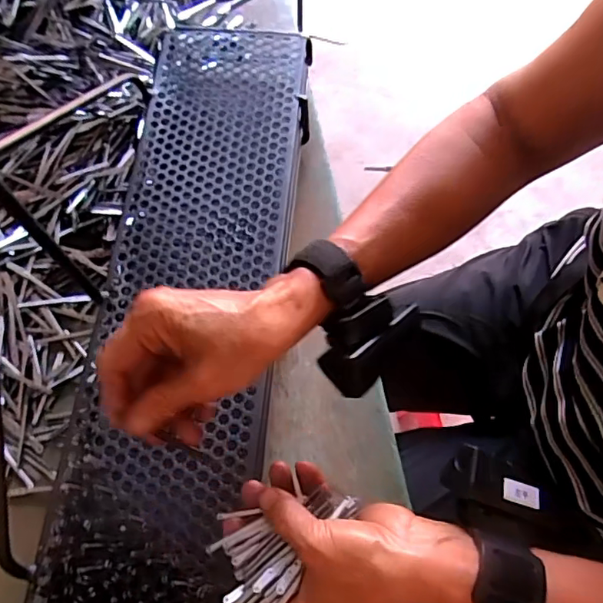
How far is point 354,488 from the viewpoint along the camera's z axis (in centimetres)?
41.4

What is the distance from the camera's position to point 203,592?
0.324 metres

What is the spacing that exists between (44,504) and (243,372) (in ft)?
0.855

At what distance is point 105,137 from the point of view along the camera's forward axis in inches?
20.68

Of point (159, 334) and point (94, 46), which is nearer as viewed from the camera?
point (159, 334)

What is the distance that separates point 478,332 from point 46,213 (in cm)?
41.7

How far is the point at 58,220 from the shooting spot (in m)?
0.496

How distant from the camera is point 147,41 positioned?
1.950 ft

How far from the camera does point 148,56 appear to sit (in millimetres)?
582

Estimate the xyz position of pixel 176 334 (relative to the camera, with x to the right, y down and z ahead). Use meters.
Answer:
(-0.067, 0.019, 0.280)

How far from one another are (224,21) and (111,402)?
514 mm

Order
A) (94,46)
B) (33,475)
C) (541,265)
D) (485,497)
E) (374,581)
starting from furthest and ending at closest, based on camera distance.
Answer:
1. (94,46)
2. (541,265)
3. (33,475)
4. (485,497)
5. (374,581)

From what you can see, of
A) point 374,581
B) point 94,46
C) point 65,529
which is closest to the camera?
point 374,581

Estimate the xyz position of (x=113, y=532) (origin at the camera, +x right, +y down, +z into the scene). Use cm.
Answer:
(-12.4, 15.4, 33.9)

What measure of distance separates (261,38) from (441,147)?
10.81 inches

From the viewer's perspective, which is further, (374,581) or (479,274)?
(479,274)

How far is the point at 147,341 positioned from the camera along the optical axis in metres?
0.283

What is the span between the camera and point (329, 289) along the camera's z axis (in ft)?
1.014

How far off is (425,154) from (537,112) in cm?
6.8

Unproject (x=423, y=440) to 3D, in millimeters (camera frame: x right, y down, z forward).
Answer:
(120, 138, 507)

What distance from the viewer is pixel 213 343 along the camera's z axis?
280 millimetres

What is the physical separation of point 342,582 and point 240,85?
1.421 feet

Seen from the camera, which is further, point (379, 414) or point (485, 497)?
point (379, 414)
